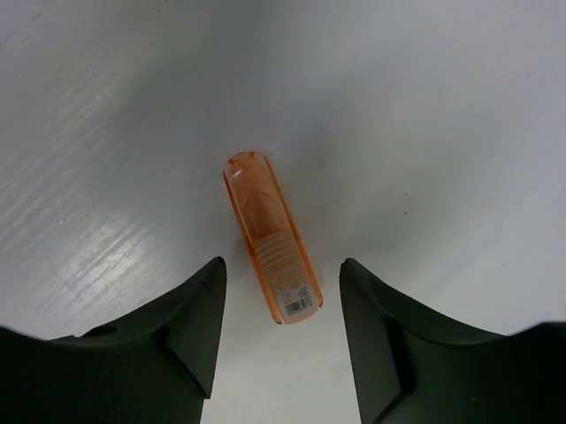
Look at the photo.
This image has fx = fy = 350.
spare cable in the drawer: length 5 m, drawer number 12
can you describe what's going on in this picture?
a translucent orange, rounded tube-like object lies on a plain grey surface. two black gripper fingers reach in from the bottom corners, one on either side of its lower end. the surface around it is otherwise bare, with some soft shadows.
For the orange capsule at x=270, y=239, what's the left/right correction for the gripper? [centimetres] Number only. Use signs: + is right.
-0.6
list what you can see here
an orange capsule-like object, two black gripper fingers, a grey surface
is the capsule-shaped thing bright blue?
no, it's orange
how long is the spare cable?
5 m
